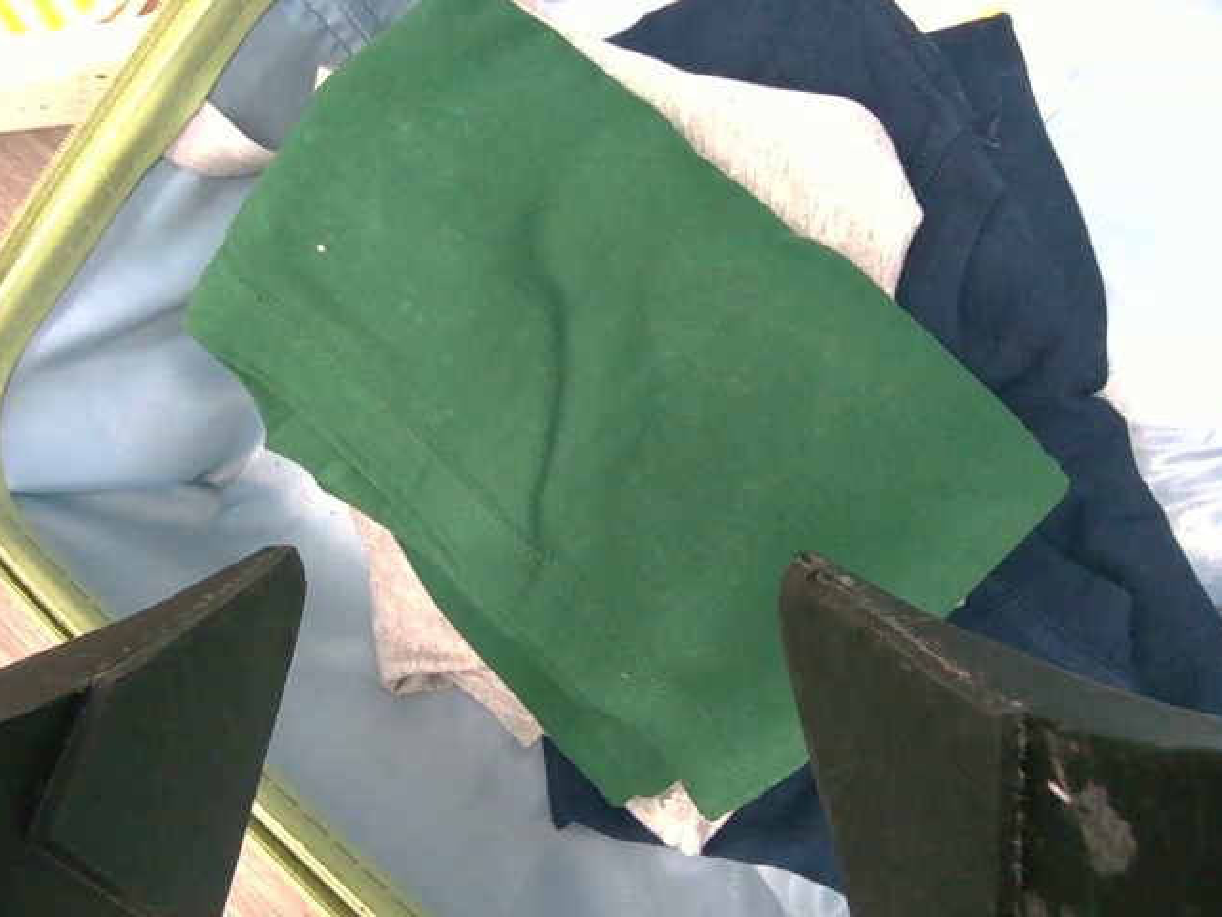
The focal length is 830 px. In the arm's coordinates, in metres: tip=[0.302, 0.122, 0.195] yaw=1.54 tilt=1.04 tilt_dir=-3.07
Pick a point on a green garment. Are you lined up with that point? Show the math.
Green garment: pixel (611, 402)
Where the gripper would land if lowered straight down: (593, 580)
Offset right in the image ~ 0.007 m
Offset up in the image ~ 0.053 m
Image right, in the arm's axes = (cos(yaw), sin(yaw)) = (cos(1.54), sin(1.54)) = (0.031, 1.000)
Image up, in the arm's axes = (-sin(yaw), cos(yaw)) = (-1.000, 0.031)
Move = offset right * image right + offset up * image up = 0.007 * (0.031, 1.000) + 0.053 * (-1.000, 0.031) = (-0.053, 0.009) m
New position = tip + move = (0.302, 0.122) + (-0.053, 0.009) = (0.249, 0.131) m
Distance to move = sqrt((-0.053)**2 + 0.009**2) = 0.054 m
Lined up (within 0.02 m)? 0.054 >= 0.02, so no
